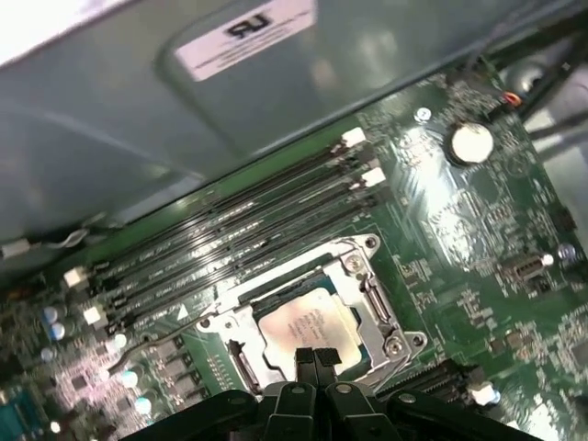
* **the coin battery at pixel (x=473, y=141) width estimate:** 2.3 cm
